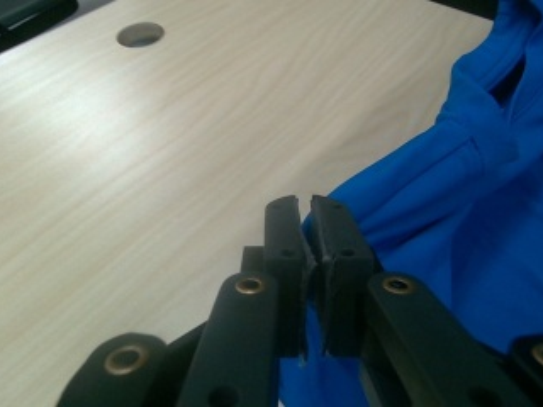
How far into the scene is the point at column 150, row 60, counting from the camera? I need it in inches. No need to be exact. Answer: 14 inches.
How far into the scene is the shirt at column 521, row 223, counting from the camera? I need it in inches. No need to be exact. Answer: 10 inches.
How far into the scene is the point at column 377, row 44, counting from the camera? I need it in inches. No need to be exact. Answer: 15 inches.
